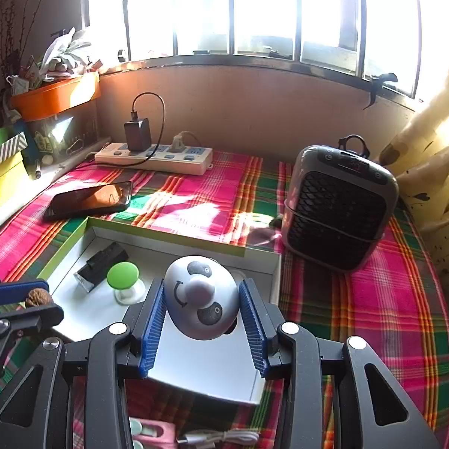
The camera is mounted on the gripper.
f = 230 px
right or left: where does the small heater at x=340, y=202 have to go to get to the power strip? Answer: left
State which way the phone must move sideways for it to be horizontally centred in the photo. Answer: right
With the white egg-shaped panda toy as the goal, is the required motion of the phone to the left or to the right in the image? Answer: right
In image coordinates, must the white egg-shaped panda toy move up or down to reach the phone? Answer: up
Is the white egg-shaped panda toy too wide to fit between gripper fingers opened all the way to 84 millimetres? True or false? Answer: false
